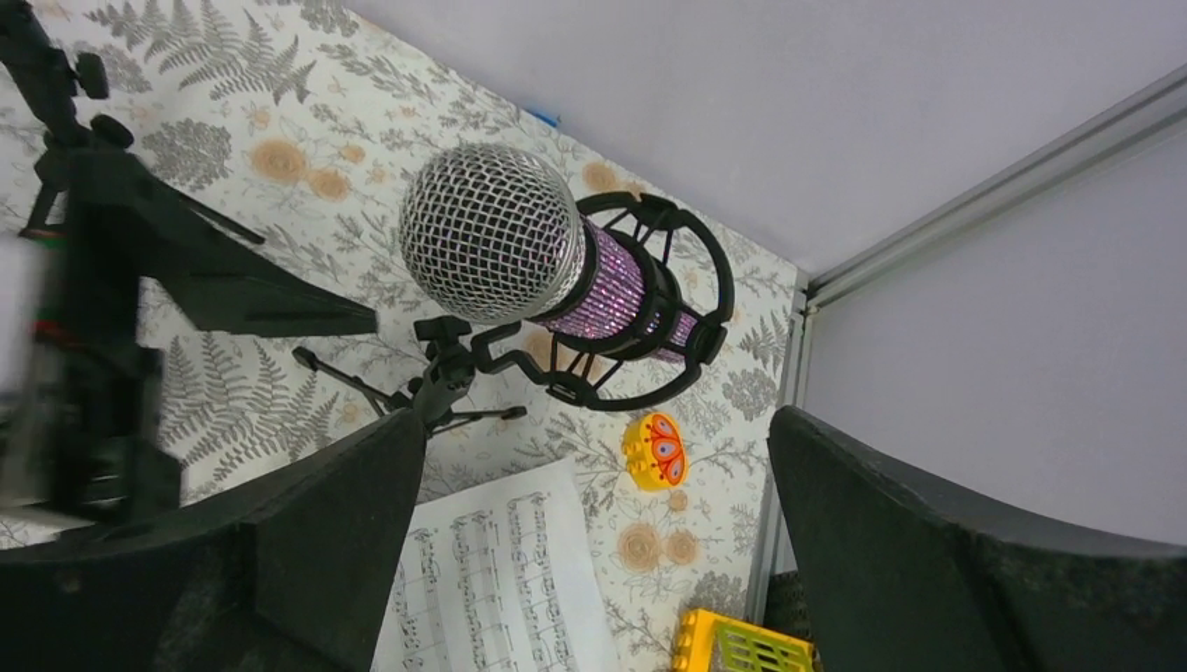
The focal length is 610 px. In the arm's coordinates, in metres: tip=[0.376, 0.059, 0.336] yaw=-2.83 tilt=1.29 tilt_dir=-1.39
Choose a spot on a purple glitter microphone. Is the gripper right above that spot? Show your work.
Purple glitter microphone: at (560, 266)
Going straight down, the gripper lands at: (409, 530)
Offset right in the image ≈ -0.008 m (measured in the arm's xy plane; from this camera angle, the point appears right of the landing spot)
Offset up in the image ≈ 0.044 m
Image right, in the arm's axes = (cos(yaw), sin(yaw)) = (cos(-2.83), sin(-2.83)) = (-0.952, -0.307)
Image up, in the arm's axes = (-sin(yaw), cos(yaw)) = (0.307, -0.952)
Move = offset right × image right + offset up × image up = -0.008 × (-0.952, -0.307) + 0.044 × (0.307, -0.952) = (0.021, -0.039) m
Target = tip + move = (0.376, 0.059) + (0.021, -0.039) = (0.397, 0.020) m
Length of the move = √(0.021² + (-0.039)²) = 0.044 m
Lined up (within 0.02 m)? 0.044 ≥ 0.02, so no
